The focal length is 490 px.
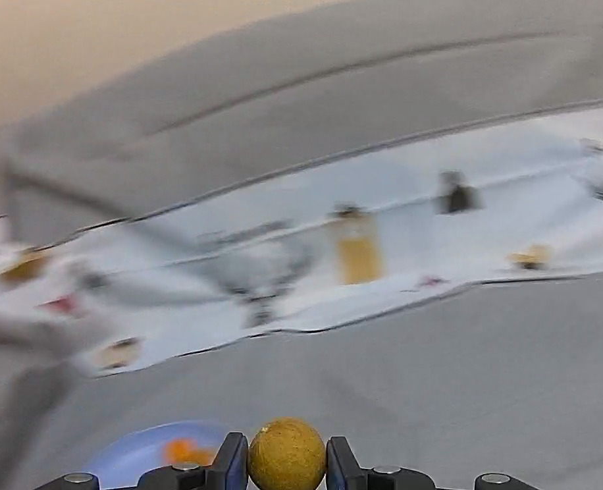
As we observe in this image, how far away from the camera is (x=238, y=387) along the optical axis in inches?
22.18

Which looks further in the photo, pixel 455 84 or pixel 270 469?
pixel 455 84

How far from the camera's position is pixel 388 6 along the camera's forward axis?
2.231 ft

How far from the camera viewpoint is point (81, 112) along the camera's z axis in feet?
2.46

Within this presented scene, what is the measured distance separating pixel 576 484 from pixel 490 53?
59.7cm

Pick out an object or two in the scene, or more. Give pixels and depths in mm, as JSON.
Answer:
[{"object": "plate", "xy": [148, 443], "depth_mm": 487}, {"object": "small yellow-brown round fruit", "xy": [288, 458], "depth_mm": 117}]

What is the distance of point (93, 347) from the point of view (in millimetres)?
702

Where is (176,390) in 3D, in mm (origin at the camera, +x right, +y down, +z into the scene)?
(-158, 179, 588)

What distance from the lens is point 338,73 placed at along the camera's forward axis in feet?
2.29

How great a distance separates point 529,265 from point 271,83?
17.25 inches

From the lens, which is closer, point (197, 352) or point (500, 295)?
point (500, 295)

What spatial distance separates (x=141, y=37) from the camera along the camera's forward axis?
84.4cm

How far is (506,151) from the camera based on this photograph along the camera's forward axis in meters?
0.68

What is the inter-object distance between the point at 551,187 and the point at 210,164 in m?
0.51

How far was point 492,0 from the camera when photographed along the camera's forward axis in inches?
26.06

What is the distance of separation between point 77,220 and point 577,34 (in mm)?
858

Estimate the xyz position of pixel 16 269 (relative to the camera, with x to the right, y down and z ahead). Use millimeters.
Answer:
(-431, 21, 664)

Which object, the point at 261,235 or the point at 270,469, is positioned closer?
the point at 270,469
